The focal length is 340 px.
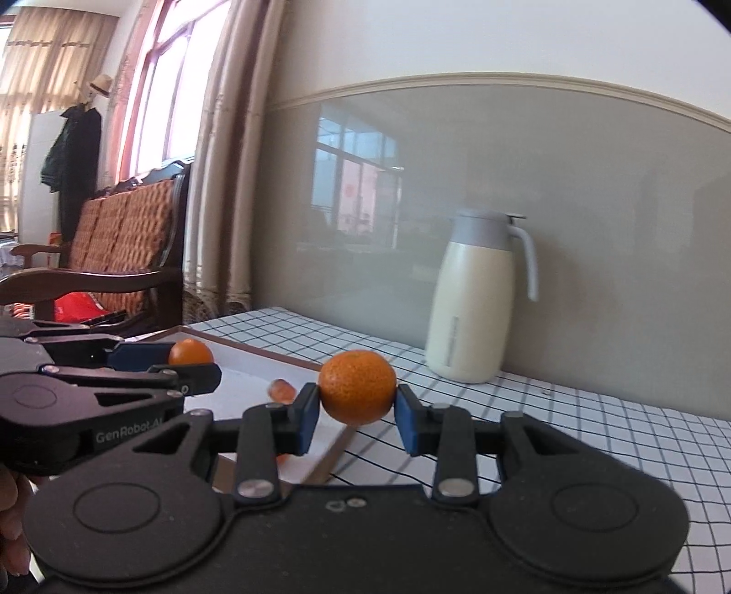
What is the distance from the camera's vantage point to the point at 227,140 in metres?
0.758

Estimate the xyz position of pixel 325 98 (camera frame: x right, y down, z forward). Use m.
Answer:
(-0.079, -0.533, 0.733)

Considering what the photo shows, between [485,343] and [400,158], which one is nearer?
[485,343]

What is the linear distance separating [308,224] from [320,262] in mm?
101

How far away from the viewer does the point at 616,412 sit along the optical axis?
0.420 metres

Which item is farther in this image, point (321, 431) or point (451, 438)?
point (321, 431)

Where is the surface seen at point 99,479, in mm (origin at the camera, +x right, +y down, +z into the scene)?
(-51, 34, 47)

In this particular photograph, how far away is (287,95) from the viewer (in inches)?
31.63

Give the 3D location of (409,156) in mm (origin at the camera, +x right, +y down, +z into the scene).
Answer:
(106, -317, 645)

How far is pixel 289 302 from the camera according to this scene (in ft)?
2.846

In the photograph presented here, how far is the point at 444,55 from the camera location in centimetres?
56.5

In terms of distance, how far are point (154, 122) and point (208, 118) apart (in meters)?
1.203

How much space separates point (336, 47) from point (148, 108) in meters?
1.605

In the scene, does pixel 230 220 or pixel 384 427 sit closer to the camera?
pixel 384 427

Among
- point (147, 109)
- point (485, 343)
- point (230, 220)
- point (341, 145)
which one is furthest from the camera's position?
point (147, 109)

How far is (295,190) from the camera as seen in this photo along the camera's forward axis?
2.668 feet

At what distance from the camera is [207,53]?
111.9 cm

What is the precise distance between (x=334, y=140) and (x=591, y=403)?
768 mm

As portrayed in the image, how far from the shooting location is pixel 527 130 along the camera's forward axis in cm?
50.9

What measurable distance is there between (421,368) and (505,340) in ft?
0.492

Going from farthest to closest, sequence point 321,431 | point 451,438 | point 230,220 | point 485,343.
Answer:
1. point 230,220
2. point 485,343
3. point 321,431
4. point 451,438

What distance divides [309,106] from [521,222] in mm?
599

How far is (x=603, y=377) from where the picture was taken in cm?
49.3
